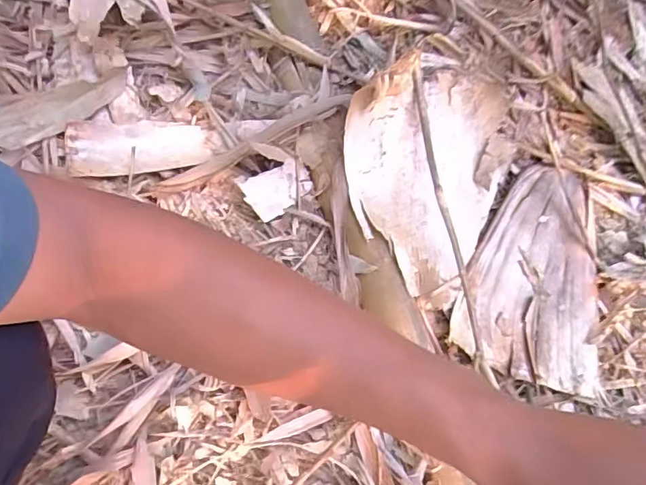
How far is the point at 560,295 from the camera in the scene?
76.6cm

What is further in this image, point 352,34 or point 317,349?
point 352,34

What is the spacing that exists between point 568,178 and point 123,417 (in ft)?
2.47

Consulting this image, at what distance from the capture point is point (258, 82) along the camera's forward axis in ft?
2.39

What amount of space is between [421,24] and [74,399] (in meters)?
0.76

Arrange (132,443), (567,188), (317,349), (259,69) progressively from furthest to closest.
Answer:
(567,188) > (259,69) > (132,443) > (317,349)

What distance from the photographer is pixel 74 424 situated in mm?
533

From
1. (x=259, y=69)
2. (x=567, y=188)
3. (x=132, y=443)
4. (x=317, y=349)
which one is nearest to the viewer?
(x=317, y=349)

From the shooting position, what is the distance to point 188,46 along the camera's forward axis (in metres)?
0.73

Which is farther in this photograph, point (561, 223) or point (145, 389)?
point (561, 223)

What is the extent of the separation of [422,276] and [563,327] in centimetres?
24.9

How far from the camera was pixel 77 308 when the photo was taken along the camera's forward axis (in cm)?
25.7

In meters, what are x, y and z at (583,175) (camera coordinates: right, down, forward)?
(0.446, -0.115, 0.835)

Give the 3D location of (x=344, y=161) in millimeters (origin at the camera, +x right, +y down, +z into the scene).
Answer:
(30, -112, 671)

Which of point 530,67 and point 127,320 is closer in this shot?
point 127,320

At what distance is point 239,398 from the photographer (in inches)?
22.54

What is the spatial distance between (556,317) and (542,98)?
15.20 inches

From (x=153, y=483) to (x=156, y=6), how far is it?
0.61 meters

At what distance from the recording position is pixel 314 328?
0.26 meters

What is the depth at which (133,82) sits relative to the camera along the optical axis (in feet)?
2.27

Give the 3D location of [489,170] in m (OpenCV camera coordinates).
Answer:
(0.262, -0.113, 0.764)

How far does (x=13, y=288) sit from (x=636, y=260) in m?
0.87

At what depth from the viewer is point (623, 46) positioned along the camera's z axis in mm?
969
